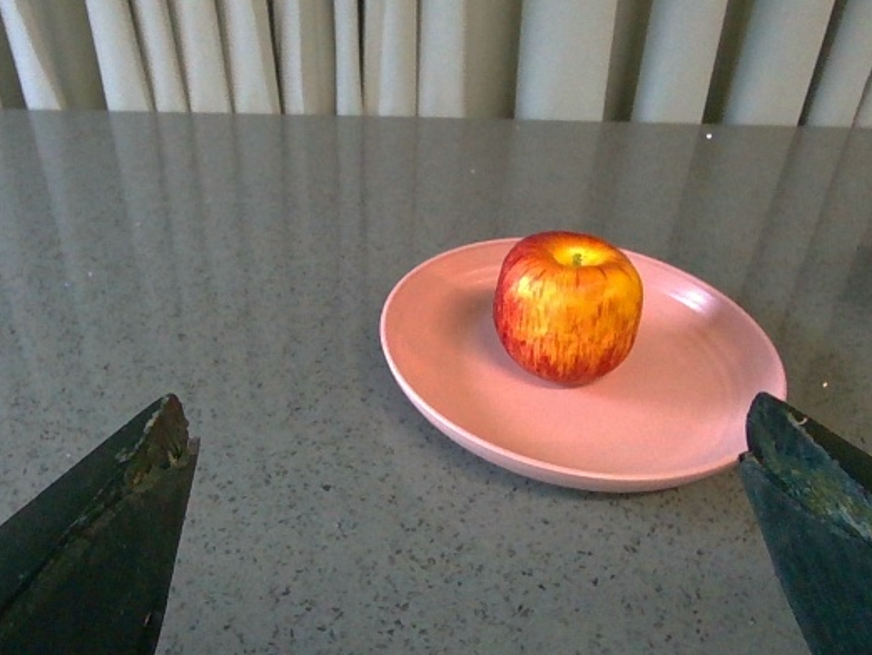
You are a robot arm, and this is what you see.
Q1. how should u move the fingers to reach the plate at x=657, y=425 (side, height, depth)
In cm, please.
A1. 11.4 cm to the right, then 15.2 cm down, then 15.4 cm forward

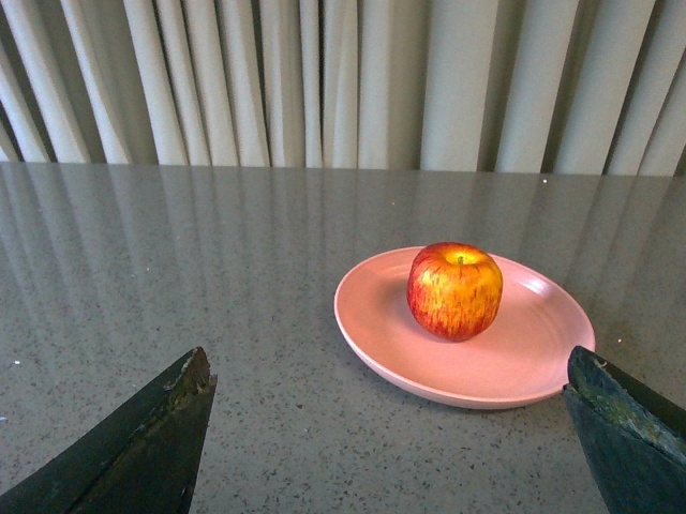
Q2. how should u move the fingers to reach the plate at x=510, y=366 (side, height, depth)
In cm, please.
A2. 11.4 cm to the right, then 15.2 cm down, then 15.4 cm forward

